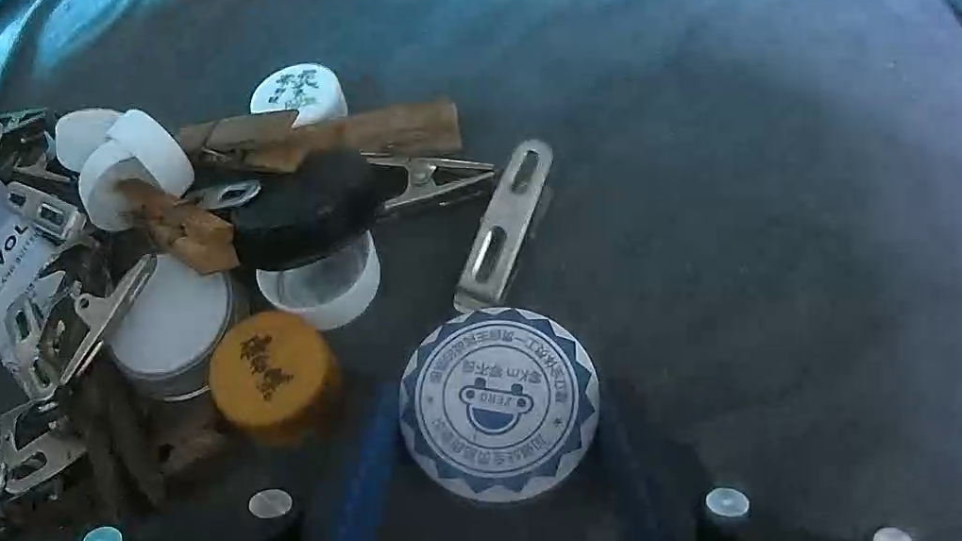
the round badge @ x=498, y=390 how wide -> Just about 0.041 m.
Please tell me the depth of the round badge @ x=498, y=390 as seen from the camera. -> 0.117 m from the camera.
